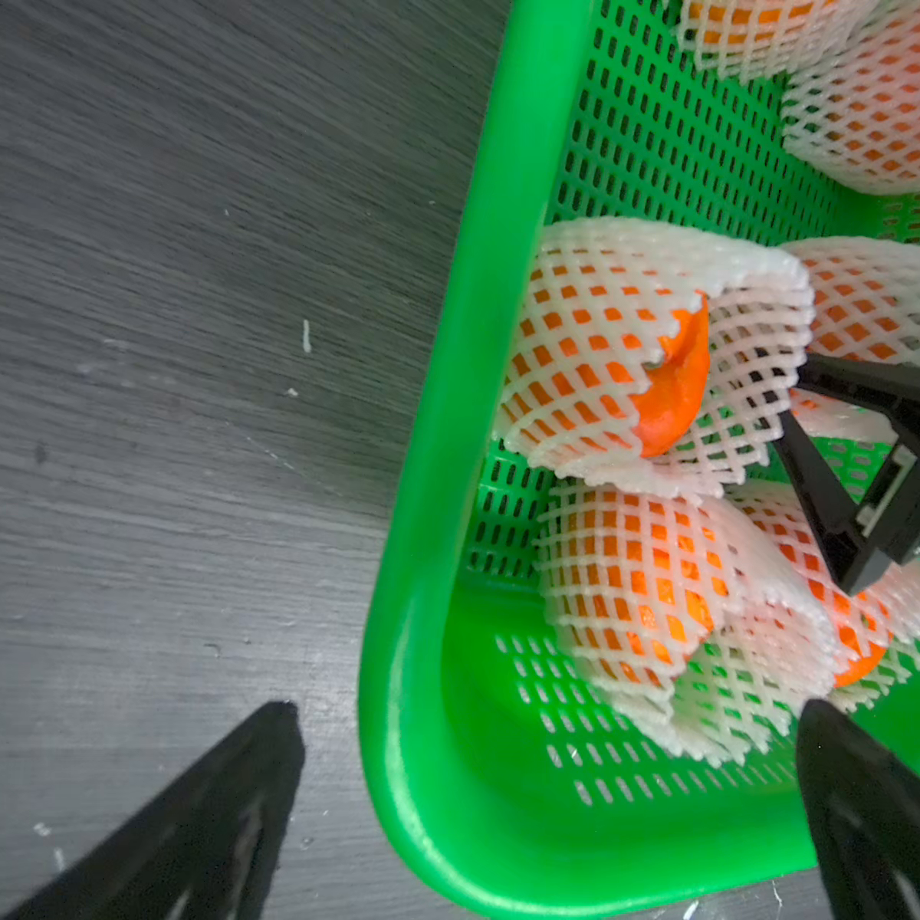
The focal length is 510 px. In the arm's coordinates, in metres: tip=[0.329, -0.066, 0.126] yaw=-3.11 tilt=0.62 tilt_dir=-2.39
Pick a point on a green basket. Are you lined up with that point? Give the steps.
Green basket: at (539, 813)
Where the gripper would land if it went straight down: (397, 567)
Gap right in the picture ≈ 0.014 m
Gap up in the picture ≈ -0.035 m
Picture right, in the arm's axes = (cos(yaw), sin(yaw)) = (cos(-3.11), sin(-3.11)) = (-1.000, -0.032)
Picture up, in the arm's axes = (-sin(yaw), cos(yaw)) = (0.032, -1.000)
Move = gap right × picture right + gap up × picture up = 0.014 × (-1.000, -0.032) + (-0.035) × (0.032, -1.000) = (-0.015, 0.035) m
Goal = tip + move = (0.329, -0.066) + (-0.015, 0.035) = (0.314, -0.031) m
Length of the move = √((-0.015)² + 0.035²) = 0.038 m
Lined up (within 0.02 m)? 0.038 ≥ 0.02, so no
